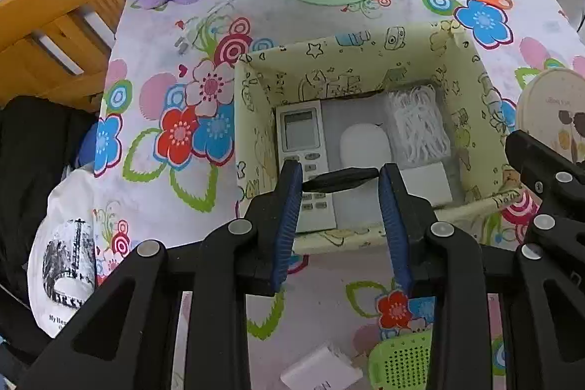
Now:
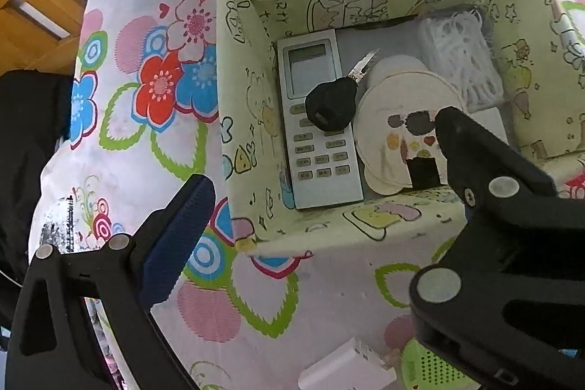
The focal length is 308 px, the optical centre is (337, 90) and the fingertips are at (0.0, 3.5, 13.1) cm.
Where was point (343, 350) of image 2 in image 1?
[319, 350]
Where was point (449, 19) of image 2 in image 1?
[409, 92]
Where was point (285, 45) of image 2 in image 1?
[281, 111]
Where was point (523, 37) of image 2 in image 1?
[464, 107]
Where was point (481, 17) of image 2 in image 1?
[435, 90]
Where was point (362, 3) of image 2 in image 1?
[340, 82]
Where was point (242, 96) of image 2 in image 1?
[251, 147]
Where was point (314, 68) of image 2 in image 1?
[303, 129]
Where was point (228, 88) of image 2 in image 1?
[241, 141]
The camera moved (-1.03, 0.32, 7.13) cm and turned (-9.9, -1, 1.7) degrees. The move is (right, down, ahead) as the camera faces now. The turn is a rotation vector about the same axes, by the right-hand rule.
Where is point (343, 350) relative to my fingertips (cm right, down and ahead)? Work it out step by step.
Match in image 1: (319, 350)
Lens distortion: too large to triangulate
Depth ~ 15.9 cm
Right of the camera ~ 0.4 cm
Down from the camera ~ 18.3 cm
Offset = (right, down, depth) - fingertips = (0.4, 18.3, 15.9) - (0.0, 3.5, 13.1) = (0.4, 14.8, 2.8) cm
Between the fingers? no
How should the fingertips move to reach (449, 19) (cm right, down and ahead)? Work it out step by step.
Match in image 1: (409, 92)
Lens distortion: too large to triangulate
Depth ~ 22.0 cm
Right of the camera ~ 8.6 cm
Down from the camera ~ -5.5 cm
Offset = (right, down, depth) - fingertips = (8.6, -5.5, 22.0) - (0.0, 3.5, 13.1) = (8.6, -9.0, 8.9) cm
Between the fingers? no
